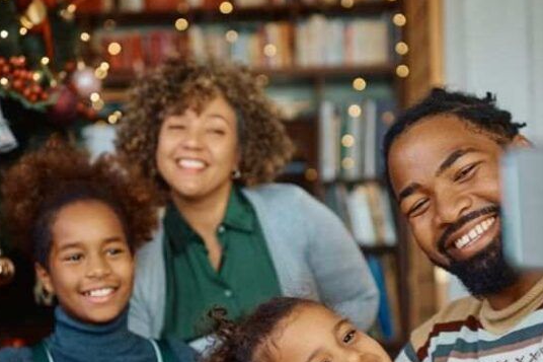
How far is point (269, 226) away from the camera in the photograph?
287cm

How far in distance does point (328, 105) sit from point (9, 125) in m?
2.42

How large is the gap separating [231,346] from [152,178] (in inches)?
50.8

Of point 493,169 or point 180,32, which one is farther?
point 180,32

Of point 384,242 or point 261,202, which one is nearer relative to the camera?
point 261,202

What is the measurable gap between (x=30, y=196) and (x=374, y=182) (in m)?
2.97

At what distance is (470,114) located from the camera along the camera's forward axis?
5.54 ft

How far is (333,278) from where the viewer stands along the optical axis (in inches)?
112

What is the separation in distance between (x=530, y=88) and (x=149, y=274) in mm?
2469

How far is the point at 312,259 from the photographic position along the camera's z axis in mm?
2865

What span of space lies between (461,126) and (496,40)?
316 cm

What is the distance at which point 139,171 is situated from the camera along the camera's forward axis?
279 cm

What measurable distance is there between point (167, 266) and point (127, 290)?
513 mm

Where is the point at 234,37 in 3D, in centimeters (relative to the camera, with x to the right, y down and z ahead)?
(-18, -70, 542)

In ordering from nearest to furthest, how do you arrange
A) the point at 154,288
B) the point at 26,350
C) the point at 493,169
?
the point at 493,169 < the point at 26,350 < the point at 154,288

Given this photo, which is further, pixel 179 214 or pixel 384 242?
pixel 384 242

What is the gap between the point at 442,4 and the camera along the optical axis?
15.8ft

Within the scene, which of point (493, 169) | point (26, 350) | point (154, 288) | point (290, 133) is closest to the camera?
point (493, 169)

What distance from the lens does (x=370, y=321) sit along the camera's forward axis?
286cm

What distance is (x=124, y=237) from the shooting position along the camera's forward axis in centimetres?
231

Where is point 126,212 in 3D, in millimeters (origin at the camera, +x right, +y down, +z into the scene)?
(-330, 72, 2478)

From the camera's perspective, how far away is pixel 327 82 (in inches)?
219

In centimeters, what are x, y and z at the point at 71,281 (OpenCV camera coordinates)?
(-41, 20, 221)
